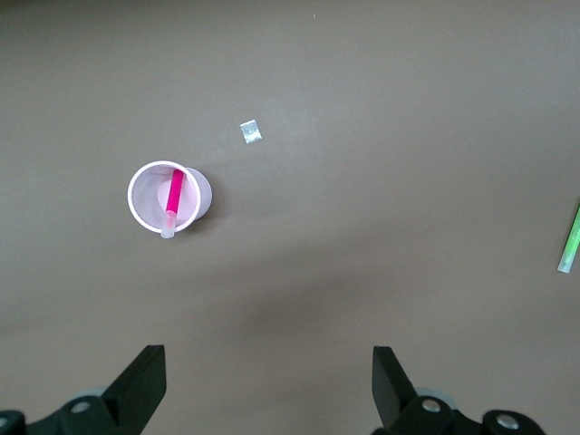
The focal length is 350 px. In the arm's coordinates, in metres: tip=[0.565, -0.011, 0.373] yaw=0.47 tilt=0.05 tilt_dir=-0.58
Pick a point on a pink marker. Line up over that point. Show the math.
Pink marker: pixel (168, 231)
Going straight down, the gripper lands at: (279, 229)
Gap right in the image ≈ -0.136 m
Gap up in the image ≈ 0.017 m
Image right, in the arm's axes = (cos(yaw), sin(yaw)) = (cos(0.47), sin(0.47)) = (0.892, 0.453)
Image up, in the arm's axes = (-sin(yaw), cos(yaw)) = (-0.453, 0.892)
Move = gap right × image right + gap up × image up = -0.136 × (0.892, 0.453) + 0.017 × (-0.453, 0.892) = (-0.129, -0.046) m
Goal = tip + move = (0.565, -0.011) + (-0.129, -0.046) = (0.436, -0.057) m
Distance to move = √((-0.129)² + (-0.046)²) = 0.137 m
Lined up already (within 0.02 m)? 0.137 ≥ 0.02, so no
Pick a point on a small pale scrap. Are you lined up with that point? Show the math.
Small pale scrap: pixel (250, 130)
Going straight down, the gripper lands at: (279, 229)
Gap right in the image ≈ -0.040 m
Gap up in the image ≈ 0.148 m
Image right, in the arm's axes = (cos(yaw), sin(yaw)) = (cos(0.47), sin(0.47)) = (0.892, 0.453)
Image up, in the arm's axes = (-sin(yaw), cos(yaw)) = (-0.453, 0.892)
Move = gap right × image right + gap up × image up = -0.040 × (0.892, 0.453) + 0.148 × (-0.453, 0.892) = (-0.103, 0.114) m
Goal = tip + move = (0.565, -0.011) + (-0.103, 0.114) = (0.462, 0.103) m
Distance to move = √((-0.103)² + 0.114²) = 0.154 m
Lined up (within 0.02 m)? 0.154 ≥ 0.02, so no
